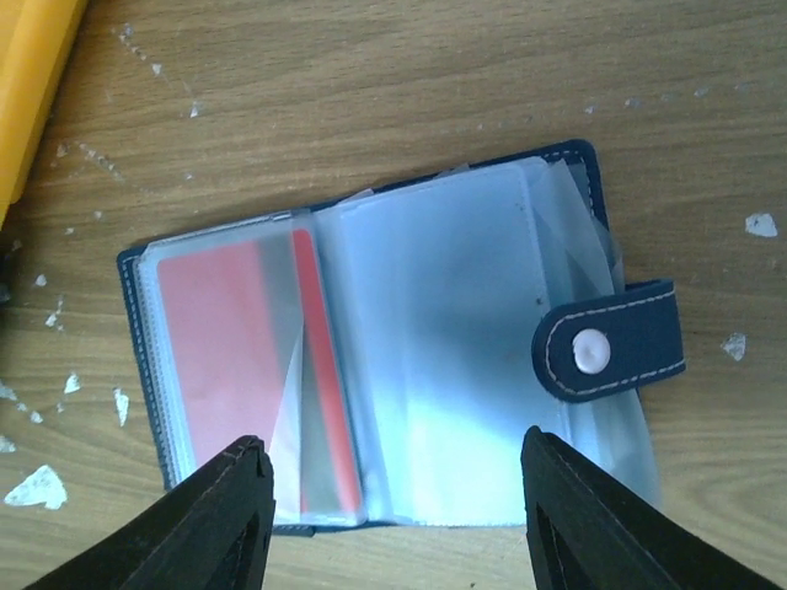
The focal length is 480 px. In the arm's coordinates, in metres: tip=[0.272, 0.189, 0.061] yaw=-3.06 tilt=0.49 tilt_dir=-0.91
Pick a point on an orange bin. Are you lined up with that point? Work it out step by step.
Orange bin: pixel (37, 27)
Going straight down, the gripper lands at: (438, 407)
Offset right in the picture ~ -0.114 m
Offset up in the picture ~ 0.112 m
Picture right, in the arm's axes = (cos(yaw), sin(yaw)) = (cos(-3.06), sin(-3.06)) = (-0.997, -0.082)
Picture up, in the arm's axes = (-sin(yaw), cos(yaw)) = (0.082, -0.997)
Move = offset right * picture right + offset up * picture up = -0.114 * (-0.997, -0.082) + 0.112 * (0.082, -0.997) = (0.123, -0.102) m
New position = tip + move = (0.272, 0.189) + (0.123, -0.102) = (0.395, 0.087) m
Length of the move = sqrt(0.123**2 + (-0.102)**2) = 0.160 m
Lined up (within 0.02 m)? 0.160 >= 0.02, so no
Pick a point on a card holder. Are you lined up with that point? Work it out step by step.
Card holder: pixel (386, 331)
Going straight down, the gripper lands at: (438, 407)
Offset right in the picture ~ -0.014 m
Offset up in the picture ~ 0.021 m
Picture right, in the arm's axes = (cos(yaw), sin(yaw)) = (cos(-3.06), sin(-3.06)) = (-0.997, -0.082)
Picture up, in the arm's axes = (-sin(yaw), cos(yaw)) = (0.082, -0.997)
Move = offset right * picture right + offset up * picture up = -0.014 * (-0.997, -0.082) + 0.021 * (0.082, -0.997) = (0.016, -0.020) m
New position = tip + move = (0.272, 0.189) + (0.016, -0.020) = (0.288, 0.169) m
Length of the move = sqrt(0.016**2 + (-0.020)**2) = 0.026 m
Lined up (within 0.02 m)? 0.026 >= 0.02, so no
